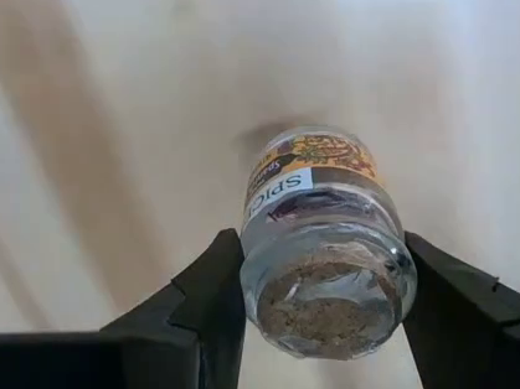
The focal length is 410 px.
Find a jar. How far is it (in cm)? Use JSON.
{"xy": [329, 270], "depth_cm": 7.5}
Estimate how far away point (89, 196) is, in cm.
17.3
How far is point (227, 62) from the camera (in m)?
0.15
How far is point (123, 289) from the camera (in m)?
0.19
